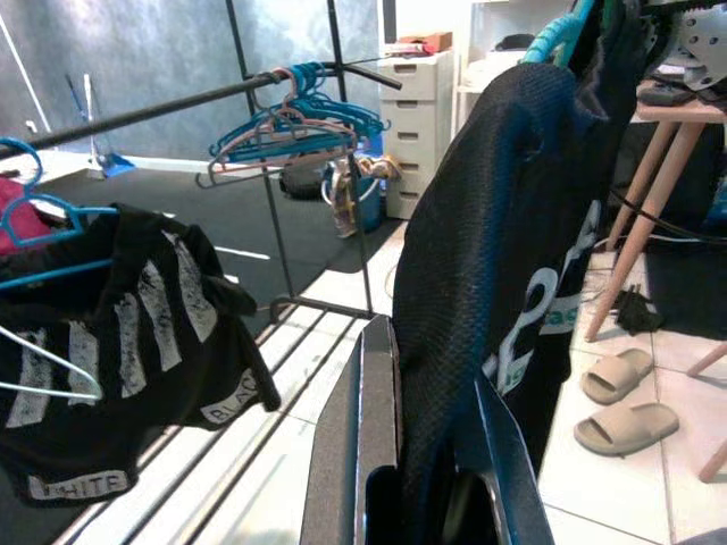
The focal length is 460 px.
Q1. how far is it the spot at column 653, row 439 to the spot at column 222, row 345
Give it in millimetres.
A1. roughly 1033mm

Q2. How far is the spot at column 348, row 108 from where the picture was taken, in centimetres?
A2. roughly 87.9cm

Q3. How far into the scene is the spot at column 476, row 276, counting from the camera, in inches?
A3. roughly 2.9in

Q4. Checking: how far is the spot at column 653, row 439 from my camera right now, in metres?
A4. roughly 1.083m

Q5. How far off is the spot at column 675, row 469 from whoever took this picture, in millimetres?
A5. roughly 1025mm

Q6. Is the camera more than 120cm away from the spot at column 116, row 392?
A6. no

